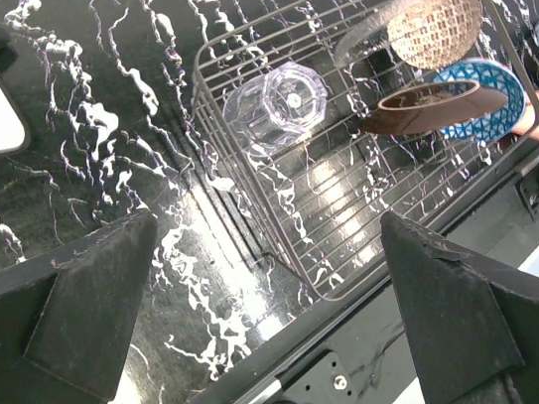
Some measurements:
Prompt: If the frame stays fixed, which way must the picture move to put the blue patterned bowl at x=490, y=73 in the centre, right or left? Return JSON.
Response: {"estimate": "left"}

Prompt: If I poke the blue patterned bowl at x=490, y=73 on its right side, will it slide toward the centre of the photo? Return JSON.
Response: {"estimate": "yes"}

